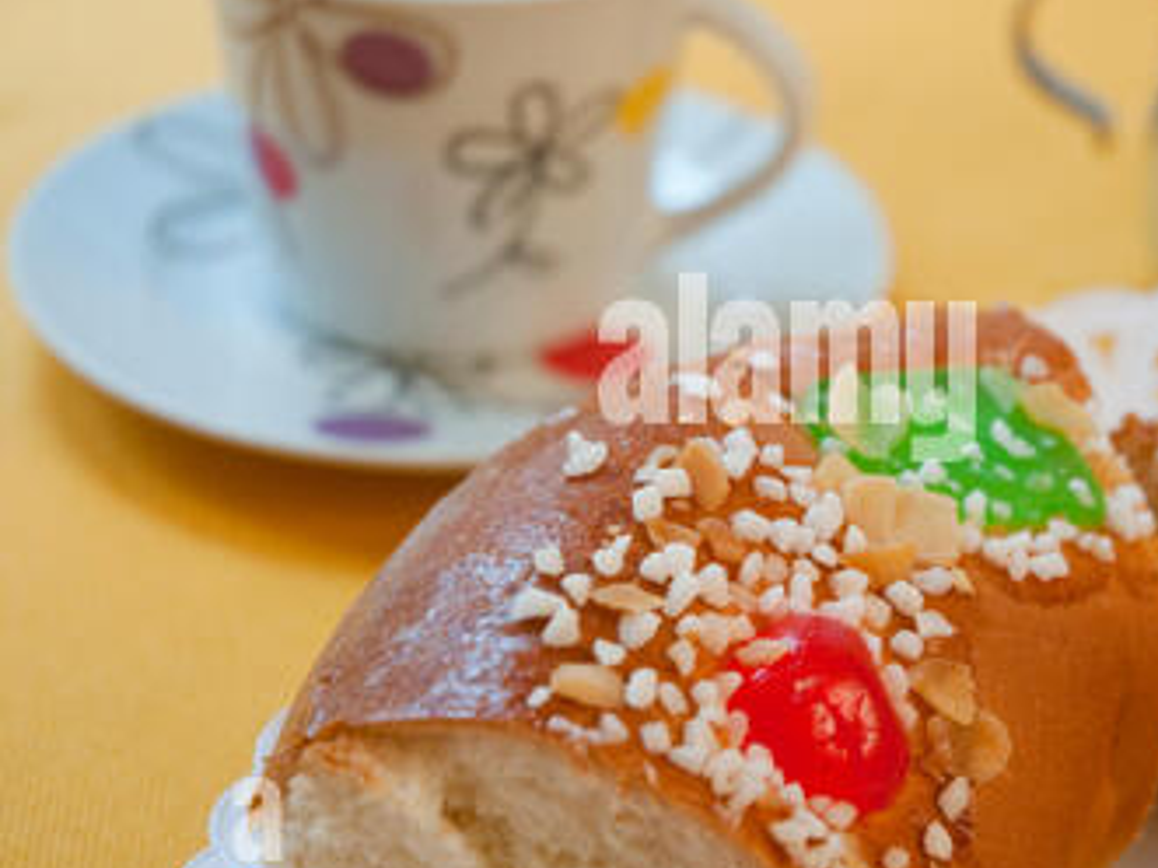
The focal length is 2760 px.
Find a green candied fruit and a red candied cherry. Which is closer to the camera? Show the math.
Green candied fruit: pixel (960, 442), depth ≈ 32.2 cm
Red candied cherry: pixel (823, 712), depth ≈ 29.1 cm
Comparison: 29.1 < 32.2
Answer: red candied cherry
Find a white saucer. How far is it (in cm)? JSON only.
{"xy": [299, 393], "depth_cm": 38.5}
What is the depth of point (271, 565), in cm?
35.9
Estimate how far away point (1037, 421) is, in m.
0.329
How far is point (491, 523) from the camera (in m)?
0.306
